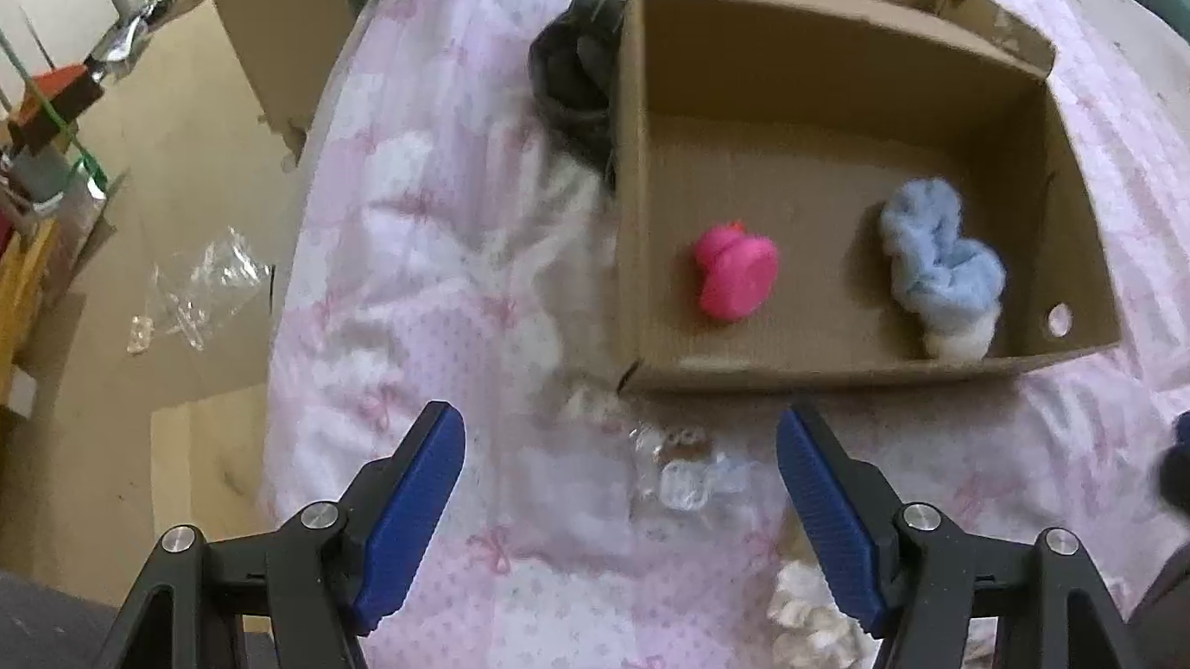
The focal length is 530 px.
(1) Width across the pink rubber duck, please.
A: 1 centimeter
B: 2 centimeters
C: 4 centimeters
D: 8 centimeters
Solution: C
(2) If you measured straight from the dark garment located at x=578, y=76 to the fluffy blue soft toy located at x=939, y=272 with a ruler, what would you get?
A: 9 centimeters
B: 6 centimeters
C: 26 centimeters
D: 16 centimeters
Solution: C
(3) Please report the distance between the lens and the dark garment.
A: 3 centimeters
B: 34 centimeters
C: 7 centimeters
D: 15 centimeters
Solution: B
